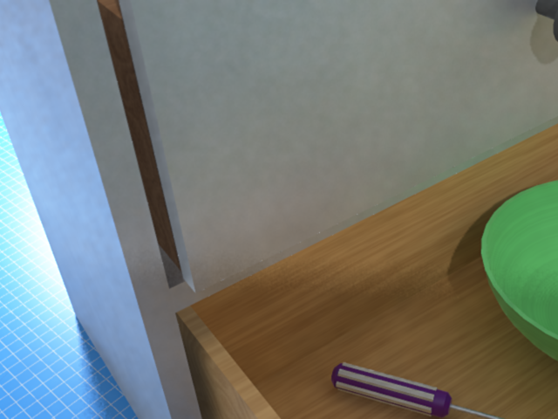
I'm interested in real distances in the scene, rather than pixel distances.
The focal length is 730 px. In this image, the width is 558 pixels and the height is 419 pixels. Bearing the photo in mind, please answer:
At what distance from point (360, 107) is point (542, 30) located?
11.6cm

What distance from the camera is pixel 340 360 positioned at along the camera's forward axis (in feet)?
1.637

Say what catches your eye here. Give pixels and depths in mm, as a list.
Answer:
- screwdriver (398, 391): 454 mm

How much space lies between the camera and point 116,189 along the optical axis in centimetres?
28.9

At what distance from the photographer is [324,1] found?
0.933ft

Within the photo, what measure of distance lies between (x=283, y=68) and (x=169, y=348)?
14.4cm

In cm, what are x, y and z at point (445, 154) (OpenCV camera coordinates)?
(8.6, -2.8, 37.2)

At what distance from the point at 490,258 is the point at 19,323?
36.2 cm

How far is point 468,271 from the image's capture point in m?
0.555

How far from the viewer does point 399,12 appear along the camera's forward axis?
30.8 centimetres

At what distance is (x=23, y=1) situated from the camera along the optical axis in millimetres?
276

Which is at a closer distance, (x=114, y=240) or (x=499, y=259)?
(x=114, y=240)

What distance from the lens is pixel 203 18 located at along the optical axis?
260 millimetres

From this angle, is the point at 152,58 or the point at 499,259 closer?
the point at 152,58

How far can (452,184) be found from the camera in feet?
1.644

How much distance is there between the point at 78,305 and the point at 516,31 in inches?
14.11

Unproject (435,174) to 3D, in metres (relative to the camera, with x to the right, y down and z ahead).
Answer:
(0.081, -0.018, 0.375)
